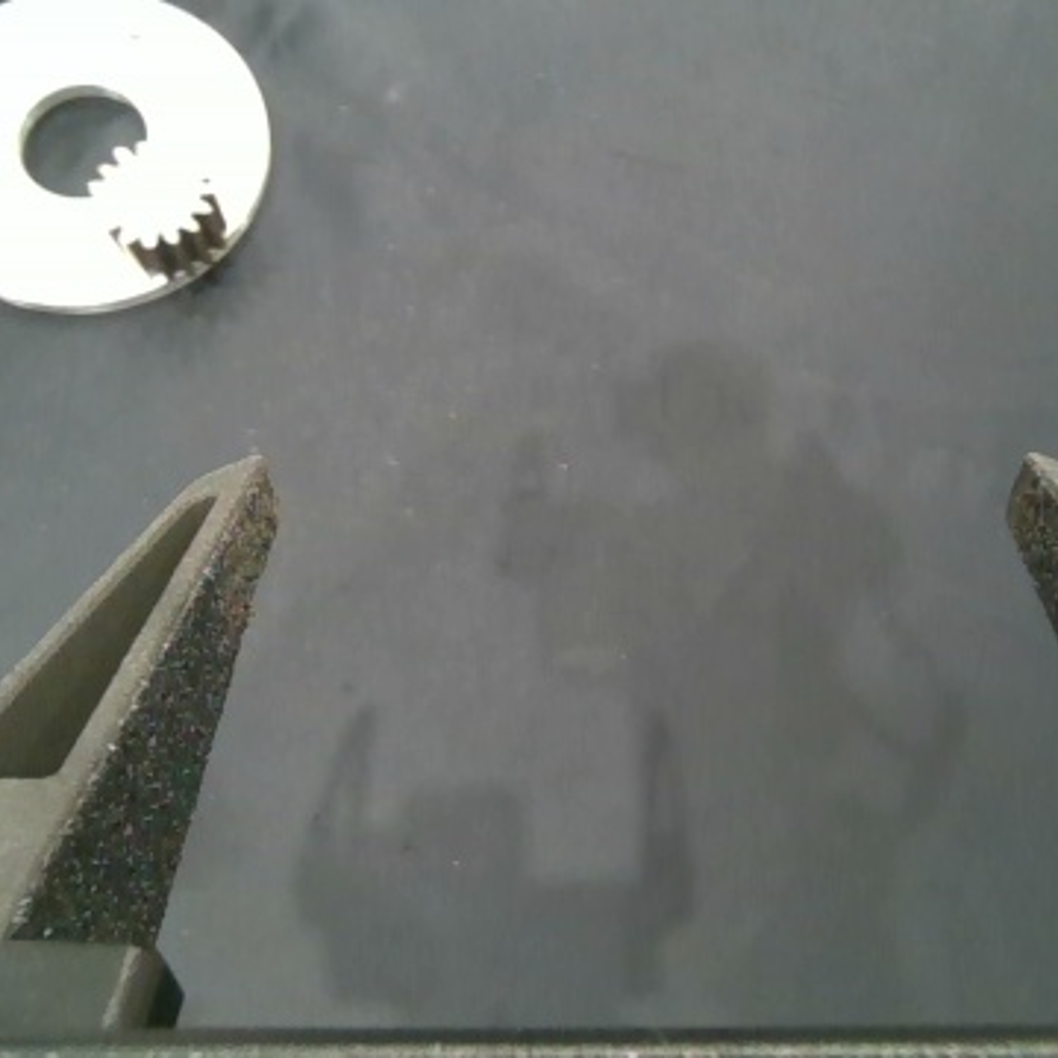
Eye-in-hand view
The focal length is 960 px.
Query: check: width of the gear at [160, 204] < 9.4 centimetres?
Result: Yes.
